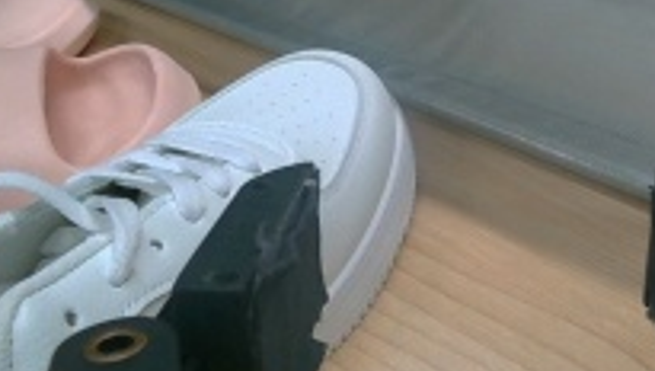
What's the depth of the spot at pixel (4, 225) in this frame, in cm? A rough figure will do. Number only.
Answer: 19
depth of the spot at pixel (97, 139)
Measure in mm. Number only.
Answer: 341
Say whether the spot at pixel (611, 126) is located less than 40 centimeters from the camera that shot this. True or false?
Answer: True
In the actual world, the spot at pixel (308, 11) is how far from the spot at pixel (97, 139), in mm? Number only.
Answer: 145
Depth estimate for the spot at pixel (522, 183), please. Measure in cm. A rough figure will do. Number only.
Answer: 29
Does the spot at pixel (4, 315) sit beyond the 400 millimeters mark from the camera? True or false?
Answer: False
